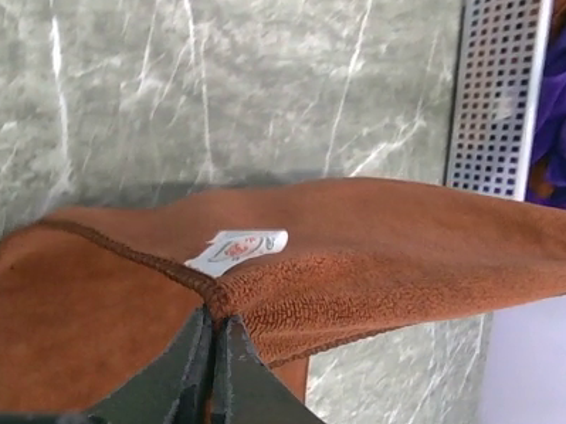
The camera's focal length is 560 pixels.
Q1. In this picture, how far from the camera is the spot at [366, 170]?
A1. about 54.9 cm

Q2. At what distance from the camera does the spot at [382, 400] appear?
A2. about 63.4 cm

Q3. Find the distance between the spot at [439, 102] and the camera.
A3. about 62.0 cm

